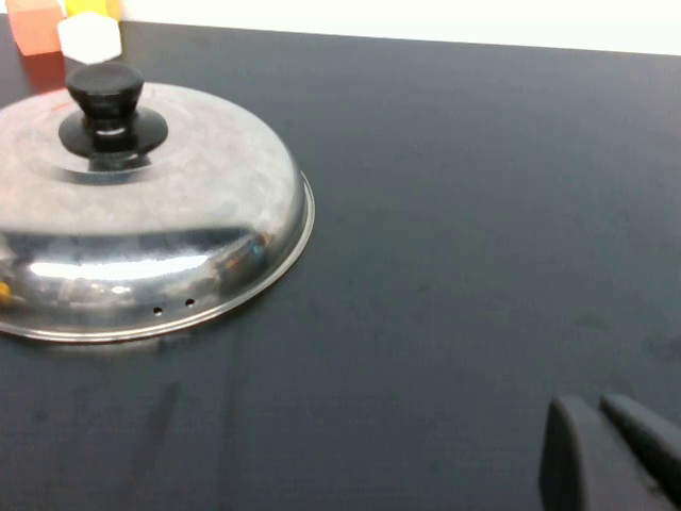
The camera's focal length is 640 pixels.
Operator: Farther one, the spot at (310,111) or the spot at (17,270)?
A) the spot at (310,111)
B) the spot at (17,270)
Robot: A
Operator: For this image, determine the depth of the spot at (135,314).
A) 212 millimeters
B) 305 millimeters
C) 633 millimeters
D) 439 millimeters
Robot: B
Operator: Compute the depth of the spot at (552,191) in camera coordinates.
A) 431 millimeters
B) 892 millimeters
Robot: A
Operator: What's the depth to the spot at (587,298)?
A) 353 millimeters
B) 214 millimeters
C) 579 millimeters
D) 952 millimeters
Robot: A
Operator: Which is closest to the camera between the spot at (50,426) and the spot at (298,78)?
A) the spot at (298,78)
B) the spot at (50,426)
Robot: B
